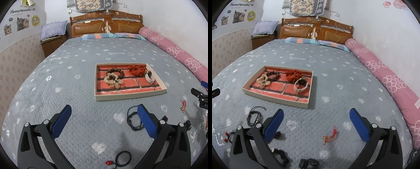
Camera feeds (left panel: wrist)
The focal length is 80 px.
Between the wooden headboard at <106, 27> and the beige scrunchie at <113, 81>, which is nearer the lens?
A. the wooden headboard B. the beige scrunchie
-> B
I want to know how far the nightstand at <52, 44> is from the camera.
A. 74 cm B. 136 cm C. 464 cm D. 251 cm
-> B
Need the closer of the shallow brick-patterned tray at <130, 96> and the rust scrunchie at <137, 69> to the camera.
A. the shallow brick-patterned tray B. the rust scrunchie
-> A
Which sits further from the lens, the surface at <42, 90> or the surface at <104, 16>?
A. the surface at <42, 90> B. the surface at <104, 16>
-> B
